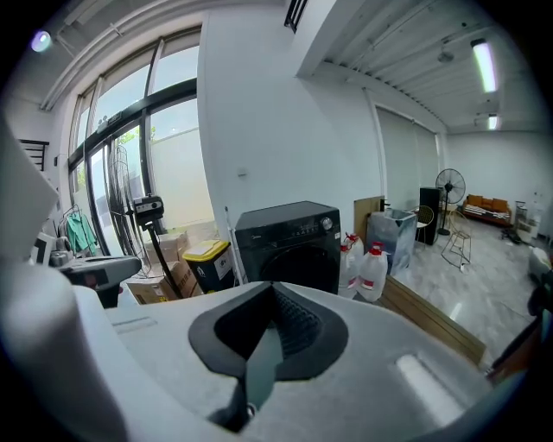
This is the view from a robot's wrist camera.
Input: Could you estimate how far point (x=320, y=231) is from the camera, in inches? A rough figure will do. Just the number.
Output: 27
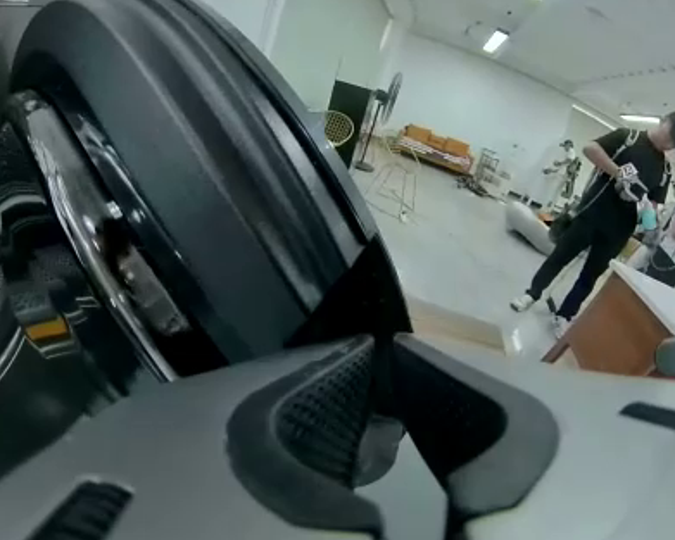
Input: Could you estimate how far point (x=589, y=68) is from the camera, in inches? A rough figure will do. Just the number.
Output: 80
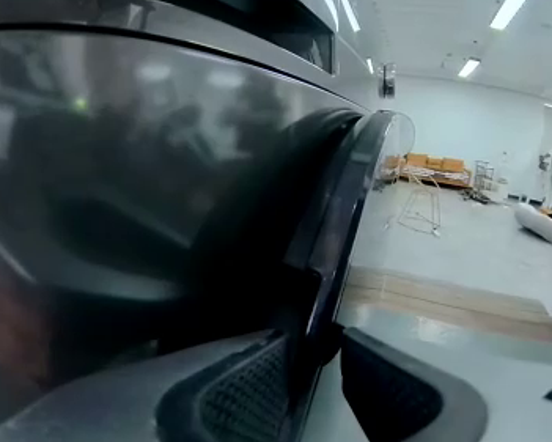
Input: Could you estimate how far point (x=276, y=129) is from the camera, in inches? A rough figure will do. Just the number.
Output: 4
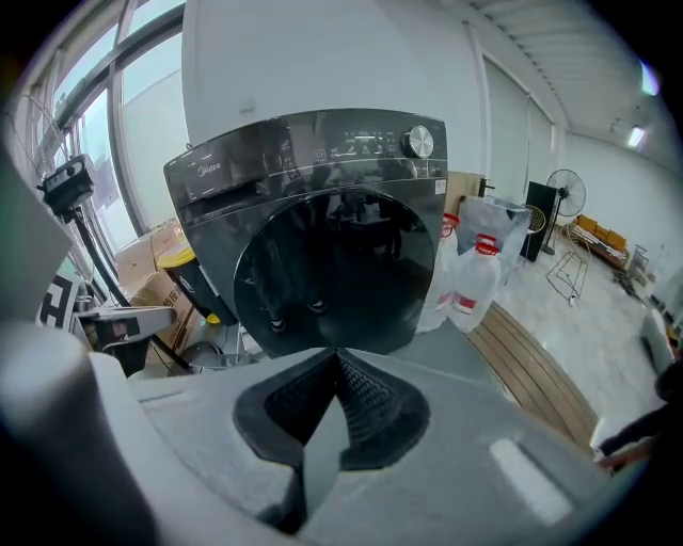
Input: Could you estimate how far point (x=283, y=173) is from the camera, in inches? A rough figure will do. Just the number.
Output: 9
